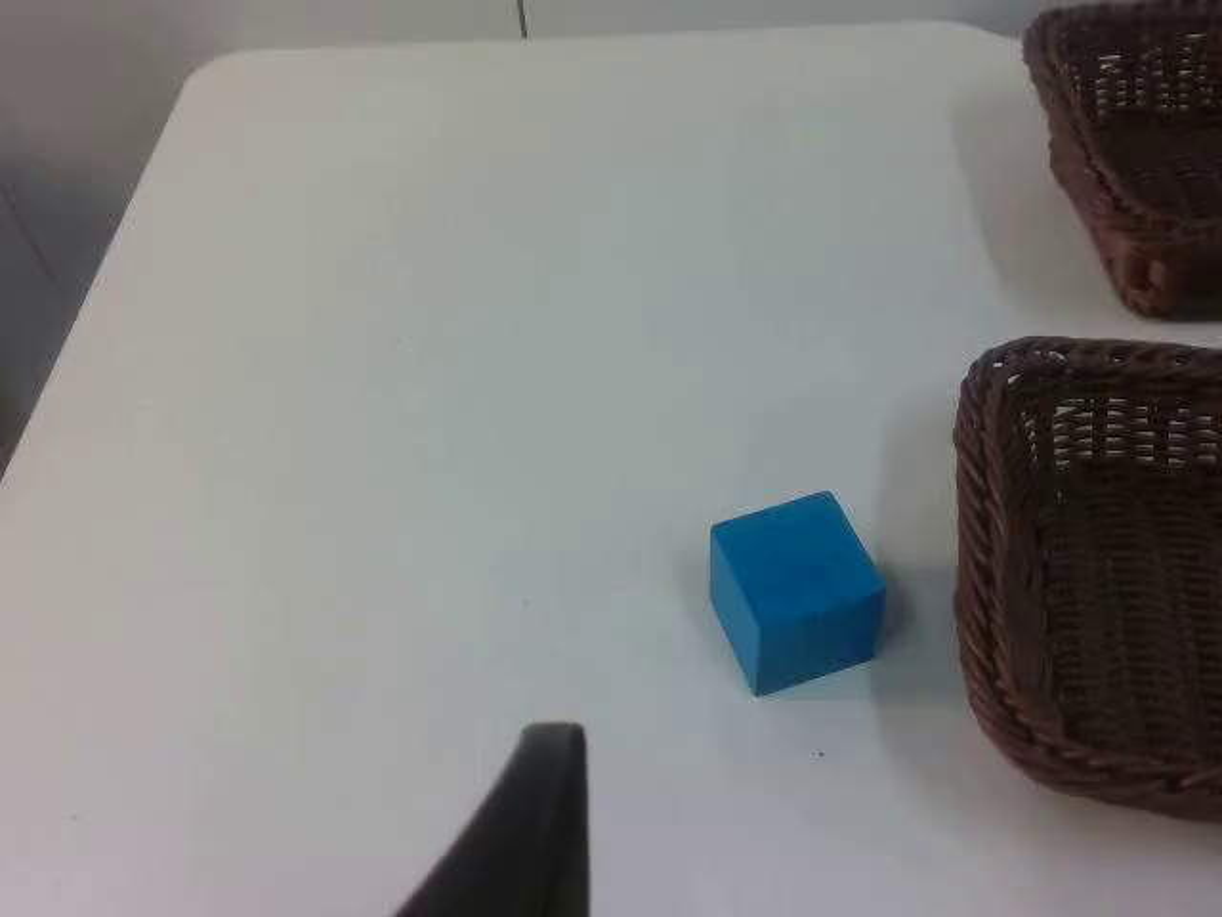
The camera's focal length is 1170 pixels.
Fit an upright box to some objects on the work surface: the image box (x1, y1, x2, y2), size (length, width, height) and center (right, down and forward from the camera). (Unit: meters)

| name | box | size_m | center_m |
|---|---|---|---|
| blue cube | [710, 493, 886, 695] | [0.052, 0.049, 0.049] | [0.067, 0.054, 0.436] |

